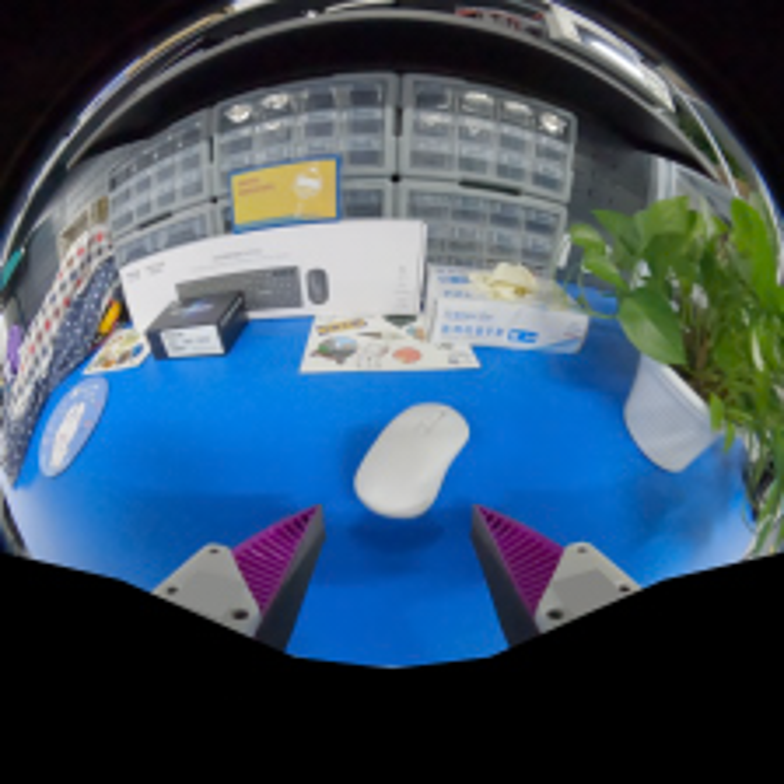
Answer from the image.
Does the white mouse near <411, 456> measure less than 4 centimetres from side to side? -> no
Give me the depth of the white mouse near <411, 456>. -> 22.6 centimetres
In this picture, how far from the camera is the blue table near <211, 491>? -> 22.0 centimetres
